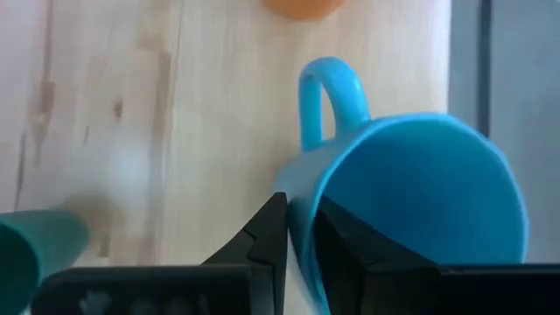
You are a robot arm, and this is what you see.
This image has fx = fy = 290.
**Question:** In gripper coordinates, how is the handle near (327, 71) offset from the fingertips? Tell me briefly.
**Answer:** It's 0.8 cm right, 4.8 cm up and 1.4 cm forward.

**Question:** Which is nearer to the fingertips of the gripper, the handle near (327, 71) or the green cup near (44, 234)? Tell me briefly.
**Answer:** It's the handle.

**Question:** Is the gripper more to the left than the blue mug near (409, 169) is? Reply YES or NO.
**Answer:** YES.

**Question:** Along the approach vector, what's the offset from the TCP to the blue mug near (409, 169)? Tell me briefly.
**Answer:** About 3.7 cm, forward only.

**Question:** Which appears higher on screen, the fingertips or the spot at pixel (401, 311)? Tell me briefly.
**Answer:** The fingertips are higher in the photo.

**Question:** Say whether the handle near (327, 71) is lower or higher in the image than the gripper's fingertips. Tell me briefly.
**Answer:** The handle near (327, 71) is higher in the image.

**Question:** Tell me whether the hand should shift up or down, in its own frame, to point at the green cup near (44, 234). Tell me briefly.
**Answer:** Move the gripper down.

